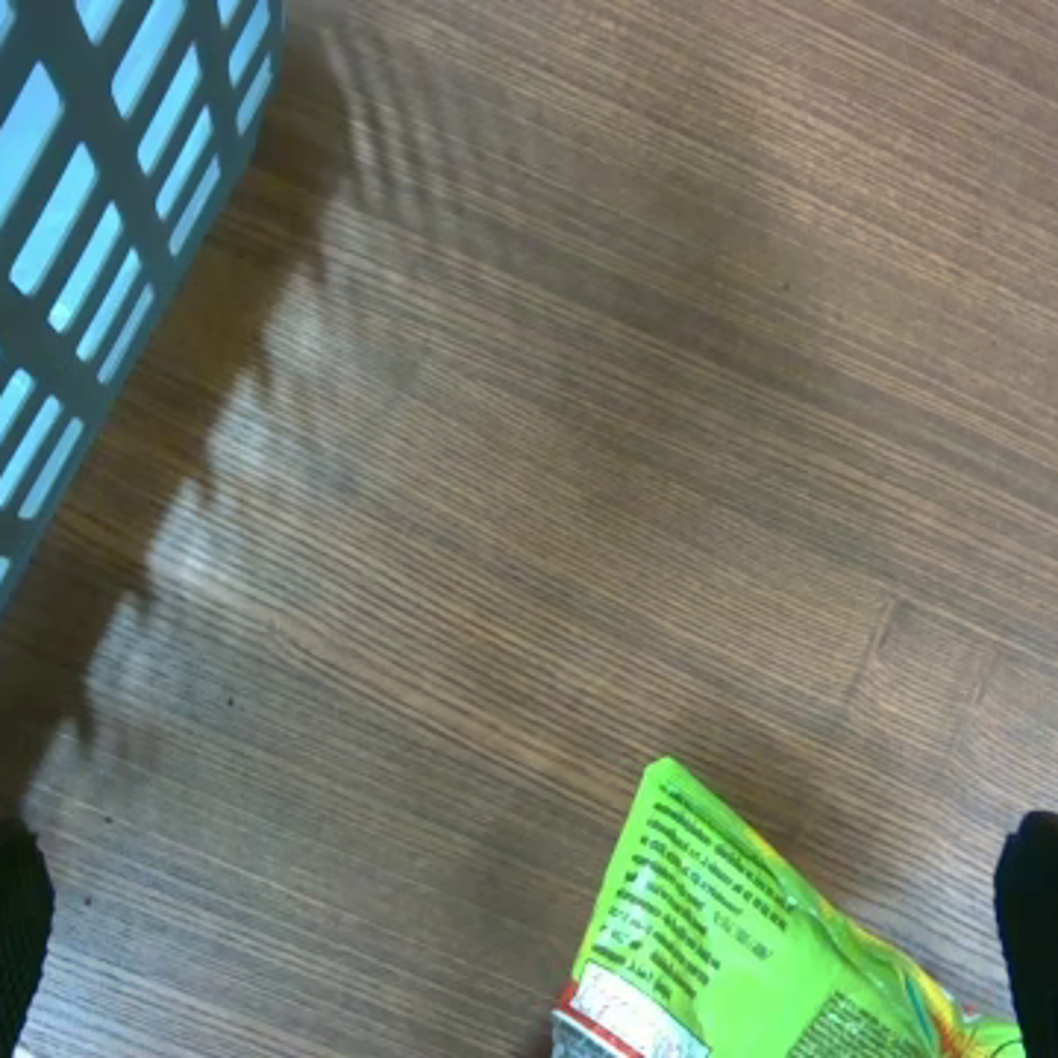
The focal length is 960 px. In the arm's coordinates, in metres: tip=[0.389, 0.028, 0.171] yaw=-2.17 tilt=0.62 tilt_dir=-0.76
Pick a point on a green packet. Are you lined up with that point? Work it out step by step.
Green packet: at (724, 968)
Where the gripper would land if lowered straight down: (451, 747)
Offset right in the picture ≈ 0.072 m
Offset up in the picture ≈ -0.055 m
Picture right, in the arm's axes = (cos(yaw), sin(yaw)) = (cos(-2.17), sin(-2.17)) = (-0.564, -0.826)
Picture up, in the arm's axes = (-sin(yaw), cos(yaw)) = (0.826, -0.564)
Move = offset right × picture right + offset up × picture up = 0.072 × (-0.564, -0.826) + (-0.055) × (0.826, -0.564) = (-0.086, -0.028) m
New position = tip + move = (0.389, 0.028) + (-0.086, -0.028) = (0.303, 0.000) m
Distance to move = √((-0.086)² + (-0.028)²) = 0.090 m
Lined up (within 0.02 m)? 0.090 ≥ 0.02, so no
